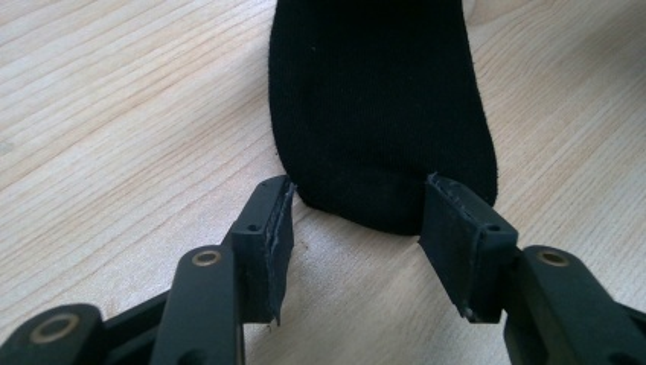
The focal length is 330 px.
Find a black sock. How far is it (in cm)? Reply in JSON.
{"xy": [380, 122], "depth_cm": 11.1}
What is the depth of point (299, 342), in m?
0.10
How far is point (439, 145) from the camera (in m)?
0.11
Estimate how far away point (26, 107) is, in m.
0.13
